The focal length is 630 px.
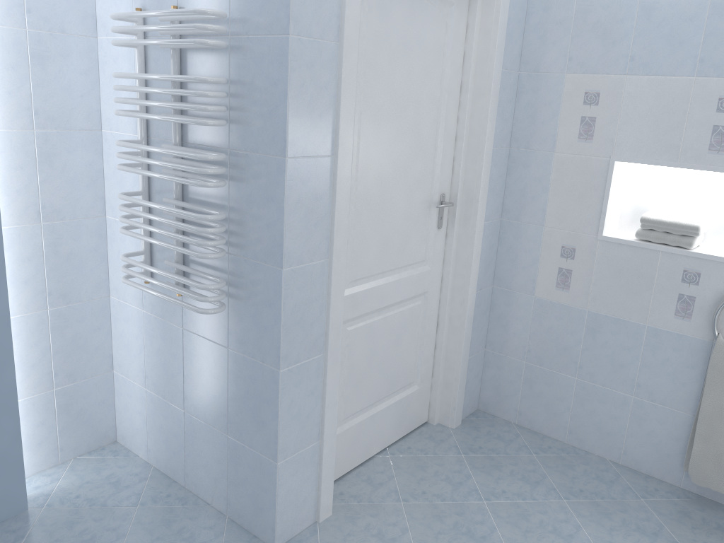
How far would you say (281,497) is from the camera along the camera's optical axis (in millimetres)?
2121

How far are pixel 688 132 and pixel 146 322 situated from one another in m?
2.22

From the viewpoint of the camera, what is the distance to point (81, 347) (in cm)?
252

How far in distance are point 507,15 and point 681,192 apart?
1045 mm

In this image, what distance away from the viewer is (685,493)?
103 inches

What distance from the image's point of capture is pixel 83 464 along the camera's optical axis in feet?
8.43

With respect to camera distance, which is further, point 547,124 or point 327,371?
point 547,124

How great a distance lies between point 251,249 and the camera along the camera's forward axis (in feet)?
6.45

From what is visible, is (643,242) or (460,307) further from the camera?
(460,307)

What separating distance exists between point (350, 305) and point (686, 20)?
1.66 meters

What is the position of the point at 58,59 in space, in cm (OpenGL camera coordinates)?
(-107, 75, -221)

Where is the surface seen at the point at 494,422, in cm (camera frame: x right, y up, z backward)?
(66, -75, -312)

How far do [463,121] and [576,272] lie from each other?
2.75 ft

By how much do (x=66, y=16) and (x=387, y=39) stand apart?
113 cm

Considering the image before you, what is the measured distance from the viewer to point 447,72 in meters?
2.56

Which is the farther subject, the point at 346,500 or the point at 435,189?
the point at 435,189

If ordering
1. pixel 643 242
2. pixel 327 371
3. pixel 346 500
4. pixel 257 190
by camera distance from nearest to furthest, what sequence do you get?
pixel 257 190 < pixel 327 371 < pixel 346 500 < pixel 643 242

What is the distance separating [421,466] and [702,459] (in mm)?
1127

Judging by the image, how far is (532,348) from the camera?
2.99 m

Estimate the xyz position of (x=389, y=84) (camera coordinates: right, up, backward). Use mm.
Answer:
(99, 681, -2284)

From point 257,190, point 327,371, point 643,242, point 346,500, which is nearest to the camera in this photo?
point 257,190

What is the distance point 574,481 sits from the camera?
266 centimetres

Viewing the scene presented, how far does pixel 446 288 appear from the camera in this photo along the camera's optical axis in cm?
288
